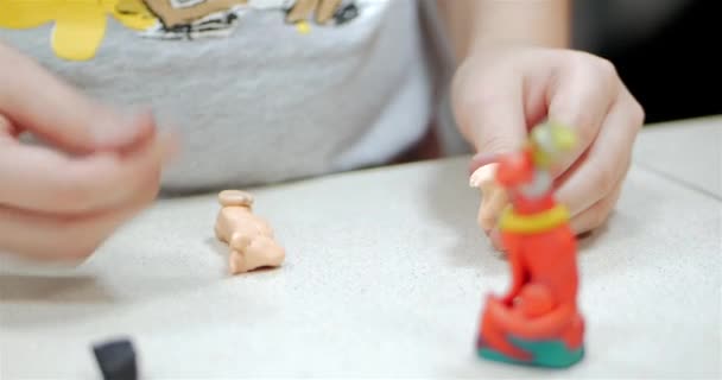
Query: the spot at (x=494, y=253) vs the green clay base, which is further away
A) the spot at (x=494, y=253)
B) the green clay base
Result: A)
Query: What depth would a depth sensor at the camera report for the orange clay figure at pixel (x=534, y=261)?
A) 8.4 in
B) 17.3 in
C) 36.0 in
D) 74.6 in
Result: B)
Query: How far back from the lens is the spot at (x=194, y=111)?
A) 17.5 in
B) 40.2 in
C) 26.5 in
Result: C)
